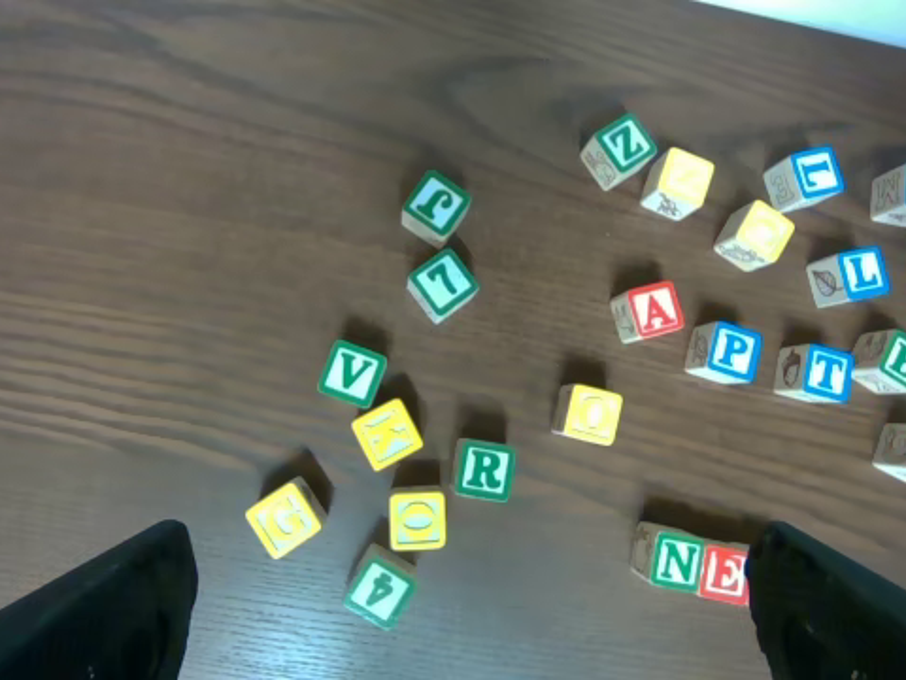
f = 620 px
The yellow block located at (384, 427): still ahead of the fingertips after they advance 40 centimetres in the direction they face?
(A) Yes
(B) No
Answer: (B) No
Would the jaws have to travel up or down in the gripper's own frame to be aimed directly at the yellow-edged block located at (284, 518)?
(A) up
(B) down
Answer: (B) down
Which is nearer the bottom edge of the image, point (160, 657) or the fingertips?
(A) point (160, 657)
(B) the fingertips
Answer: (A) point (160, 657)
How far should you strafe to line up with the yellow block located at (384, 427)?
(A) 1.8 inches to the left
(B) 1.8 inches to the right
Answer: (A) 1.8 inches to the left
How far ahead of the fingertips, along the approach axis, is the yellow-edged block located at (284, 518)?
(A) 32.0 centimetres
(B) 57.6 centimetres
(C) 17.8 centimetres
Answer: (C) 17.8 centimetres
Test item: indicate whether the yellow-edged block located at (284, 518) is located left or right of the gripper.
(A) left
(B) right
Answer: (A) left
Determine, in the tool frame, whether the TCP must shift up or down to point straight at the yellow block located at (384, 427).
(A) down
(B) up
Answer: (A) down
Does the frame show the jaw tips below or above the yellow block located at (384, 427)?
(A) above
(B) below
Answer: (B) below
